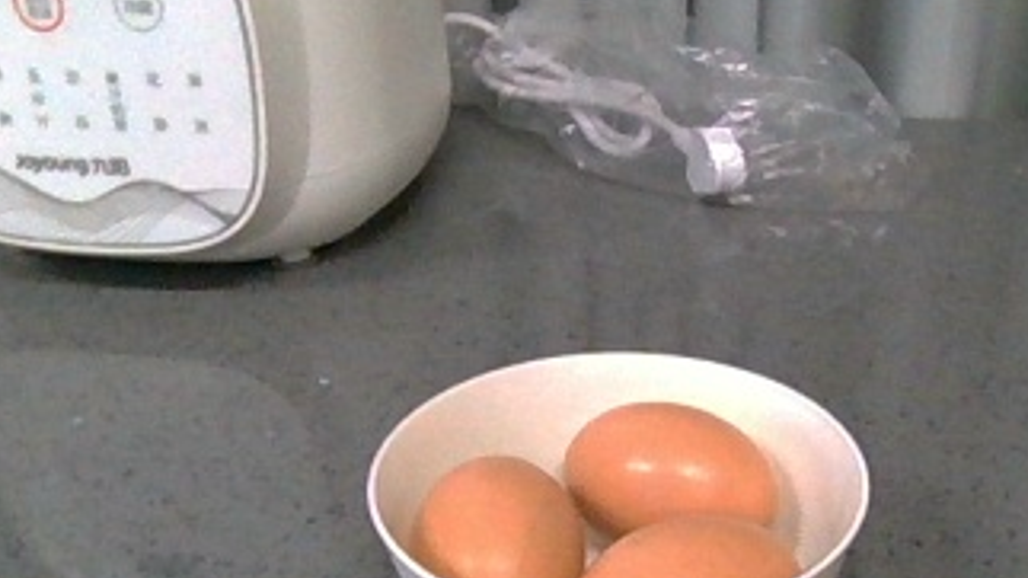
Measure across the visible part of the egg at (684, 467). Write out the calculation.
Physical span: about 5.4 cm
Edges: (566, 474), (773, 462)
Apparent span = sqrt((773 - 566)^2 + (474 - 462)^2) = 207 px
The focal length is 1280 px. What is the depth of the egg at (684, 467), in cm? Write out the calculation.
Depth = focal length * physical span / apparent span = 1280 * 5.4 / 207 = 33.4 cm
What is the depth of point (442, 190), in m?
0.602
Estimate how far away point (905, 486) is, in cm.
38.2
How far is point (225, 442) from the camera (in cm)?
40.3
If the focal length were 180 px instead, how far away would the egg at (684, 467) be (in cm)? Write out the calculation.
Depth = focal length * physical span / apparent span = 180 * 5.4 / 207 = 4.7 cm
